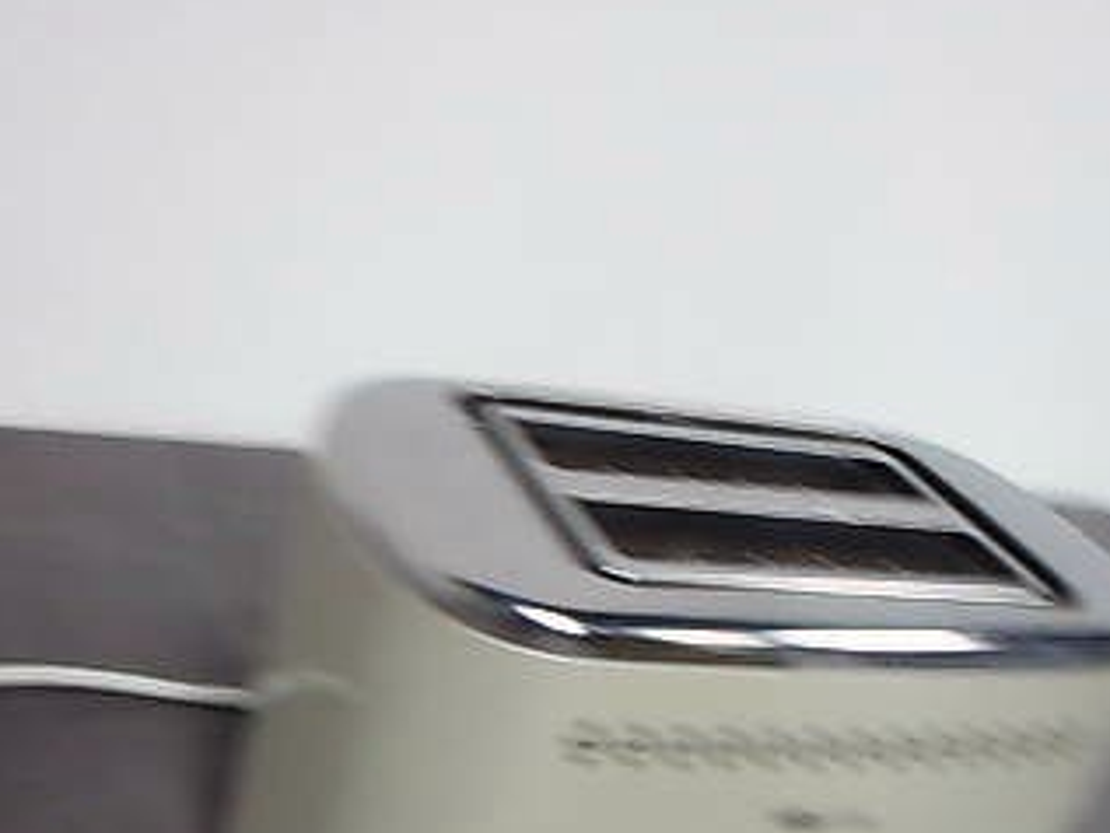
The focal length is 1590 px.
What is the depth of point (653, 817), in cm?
40.2
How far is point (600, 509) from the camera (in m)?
0.429
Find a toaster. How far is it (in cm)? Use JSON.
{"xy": [789, 677], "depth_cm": 39.3}
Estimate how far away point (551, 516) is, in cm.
41.0
